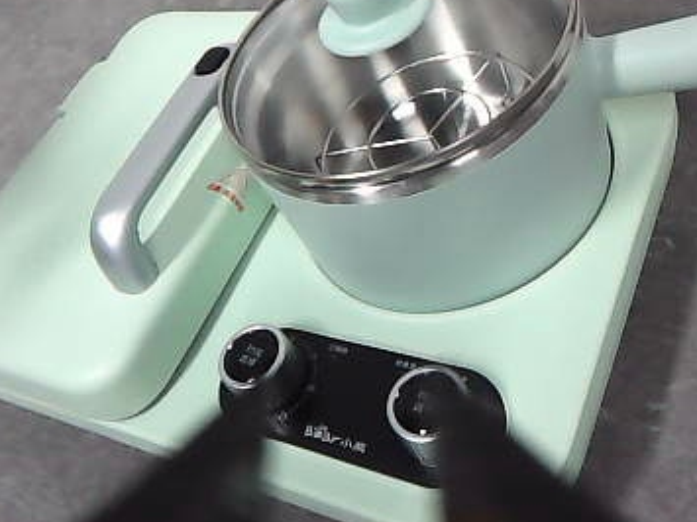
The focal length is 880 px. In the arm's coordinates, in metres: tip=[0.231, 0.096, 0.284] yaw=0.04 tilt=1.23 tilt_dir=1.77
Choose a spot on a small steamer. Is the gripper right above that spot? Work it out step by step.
Small steamer: at (452, 167)
Going straight down, the gripper lands: below the image
Error right in the image ≈ -0.009 m
Error up in the image ≈ 0.171 m
Image right, in the arm's axes = (cos(yaw), sin(yaw)) = (cos(0.04), sin(0.04)) = (0.999, 0.040)
Image up, in the arm's axes = (-sin(yaw), cos(yaw)) = (-0.040, 0.999)
Move = error right × image right + error up × image up = -0.009 × (0.999, 0.040) + 0.171 × (-0.040, 0.999) = (-0.016, 0.170) m
Target = tip + move = (0.231, 0.096) + (-0.016, 0.170) = (0.215, 0.266) m
Length of the move = √((-0.016)² + 0.170²) = 0.171 m
Lined up (within 0.02 m)? 0.171 ≥ 0.02, so no
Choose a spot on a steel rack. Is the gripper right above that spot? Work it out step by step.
Steel rack: at (403, 122)
Going straight down, the gripper lands: below the image
Error right in the image ≈ -0.029 m
Error up in the image ≈ 0.218 m
Image right, in the arm's axes = (cos(yaw), sin(yaw)) = (cos(0.04), sin(0.04)) = (0.999, 0.040)
Image up, in the arm's axes = (-sin(yaw), cos(yaw)) = (-0.040, 0.999)
Move = error right × image right + error up × image up = -0.029 × (0.999, 0.040) + 0.218 × (-0.040, 0.999) = (-0.038, 0.217) m
Target = tip + move = (0.231, 0.096) + (-0.038, 0.217) = (0.193, 0.313) m
Length of the move = √((-0.038)² + 0.217²) = 0.220 m
Lined up (within 0.02 m)? 0.220 ≥ 0.02, so no
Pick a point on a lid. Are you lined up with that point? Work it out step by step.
Lid: at (370, 59)
Going straight down, the gripper lands: below the image
Error right in the image ≈ -0.035 m
Error up in the image ≈ 0.242 m
Image right, in the arm's axes = (cos(yaw), sin(yaw)) = (cos(0.04), sin(0.04)) = (0.999, 0.040)
Image up, in the arm's axes = (-sin(yaw), cos(yaw)) = (-0.040, 0.999)
Move = error right × image right + error up × image up = -0.035 × (0.999, 0.040) + 0.242 × (-0.040, 0.999) = (-0.045, 0.240) m
Target = tip + move = (0.231, 0.096) + (-0.045, 0.240) = (0.186, 0.336) m
Length of the move = √((-0.045)² + 0.240²) = 0.244 m
Lined up (within 0.02 m)? 0.244 ≥ 0.02, so no
